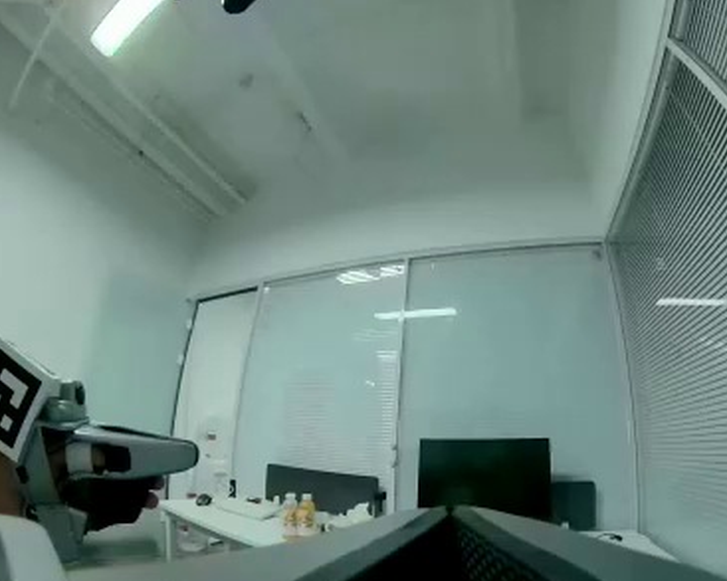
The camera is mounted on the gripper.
Query: Tell me how much more distant the spot at 607,330 is than the spot at 680,524. [mm] Leave out the unit.
Result: 749
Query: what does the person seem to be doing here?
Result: holding up a gripper device
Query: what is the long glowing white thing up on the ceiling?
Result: light
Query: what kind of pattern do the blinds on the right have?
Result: stripes
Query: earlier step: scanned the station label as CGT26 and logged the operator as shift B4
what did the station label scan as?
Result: it scanned as CGT26
Query: What's the range from the camera to the spot at 490,427 in mm? Leave out the unit.
Result: 1223
Query: Which one is more distant from the lens: the monitor seen at 484,476 or the spot at 212,342?
Result: spot at 212,342
